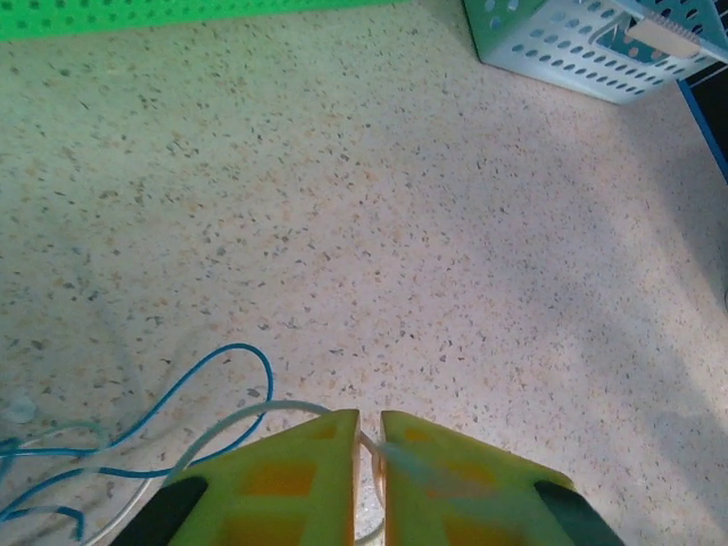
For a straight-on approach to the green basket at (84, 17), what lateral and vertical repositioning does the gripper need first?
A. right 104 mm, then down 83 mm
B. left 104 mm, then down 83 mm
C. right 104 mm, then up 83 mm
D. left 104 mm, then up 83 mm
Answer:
D
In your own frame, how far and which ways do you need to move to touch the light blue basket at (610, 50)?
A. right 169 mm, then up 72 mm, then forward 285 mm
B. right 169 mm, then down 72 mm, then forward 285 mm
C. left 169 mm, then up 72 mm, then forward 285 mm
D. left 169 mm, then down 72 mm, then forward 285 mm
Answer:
A
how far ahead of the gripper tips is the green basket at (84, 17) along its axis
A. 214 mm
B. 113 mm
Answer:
B
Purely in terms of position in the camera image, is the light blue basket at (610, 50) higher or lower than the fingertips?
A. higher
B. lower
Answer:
A
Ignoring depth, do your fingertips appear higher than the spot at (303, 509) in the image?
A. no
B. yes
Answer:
B
